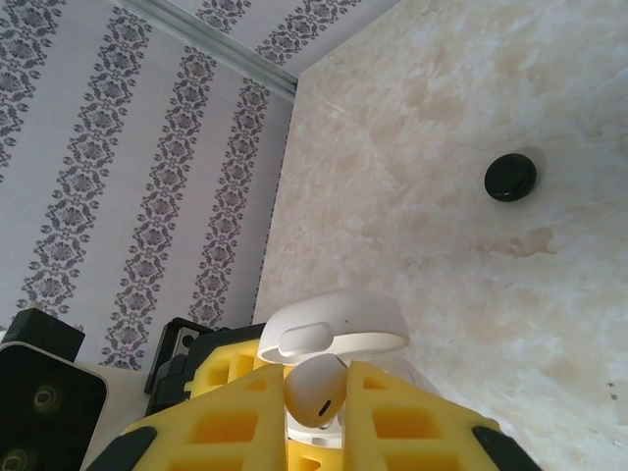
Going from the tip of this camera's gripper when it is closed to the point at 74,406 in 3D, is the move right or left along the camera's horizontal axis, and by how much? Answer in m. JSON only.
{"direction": "left", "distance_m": 0.079}

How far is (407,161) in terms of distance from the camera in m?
0.522

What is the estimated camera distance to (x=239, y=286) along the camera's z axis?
81.2cm

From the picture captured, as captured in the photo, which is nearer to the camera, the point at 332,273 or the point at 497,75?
the point at 497,75

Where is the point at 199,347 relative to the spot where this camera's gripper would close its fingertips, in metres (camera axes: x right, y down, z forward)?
(-0.045, 0.007, 0.057)

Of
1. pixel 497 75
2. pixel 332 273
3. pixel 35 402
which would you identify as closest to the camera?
pixel 35 402

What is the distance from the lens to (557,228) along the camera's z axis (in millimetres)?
347

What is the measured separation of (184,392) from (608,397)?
31.4cm

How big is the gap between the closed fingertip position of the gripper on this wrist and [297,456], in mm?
29

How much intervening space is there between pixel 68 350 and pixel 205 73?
0.779 metres

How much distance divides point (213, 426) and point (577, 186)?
1.251 ft

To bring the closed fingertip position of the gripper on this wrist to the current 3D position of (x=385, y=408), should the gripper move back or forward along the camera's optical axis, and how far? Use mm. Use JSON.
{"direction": "back", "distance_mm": 23}

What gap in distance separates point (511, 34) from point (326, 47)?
0.423 meters

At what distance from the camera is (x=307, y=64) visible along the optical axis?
0.839 meters

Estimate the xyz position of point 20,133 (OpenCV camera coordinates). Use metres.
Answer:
(-0.465, -0.167, 0.603)

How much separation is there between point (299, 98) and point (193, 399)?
82.9 cm

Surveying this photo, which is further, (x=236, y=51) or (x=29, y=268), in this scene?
(x=236, y=51)

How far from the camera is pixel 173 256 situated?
73.5 centimetres

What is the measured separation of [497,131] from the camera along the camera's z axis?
421mm

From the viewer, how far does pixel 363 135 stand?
0.616 meters

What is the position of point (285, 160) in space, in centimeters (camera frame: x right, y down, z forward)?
(-6.1, -16.7, 81.3)

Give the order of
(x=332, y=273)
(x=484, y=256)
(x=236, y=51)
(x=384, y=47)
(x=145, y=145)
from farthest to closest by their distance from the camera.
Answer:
1. (x=236, y=51)
2. (x=145, y=145)
3. (x=384, y=47)
4. (x=332, y=273)
5. (x=484, y=256)

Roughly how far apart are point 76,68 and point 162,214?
0.285 m

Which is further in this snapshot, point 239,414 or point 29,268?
point 29,268

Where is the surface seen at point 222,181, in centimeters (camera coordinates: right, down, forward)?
(-19.2, -12.2, 80.6)

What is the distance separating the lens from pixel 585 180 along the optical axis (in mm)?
339

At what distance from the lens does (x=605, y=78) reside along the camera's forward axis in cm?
34.6
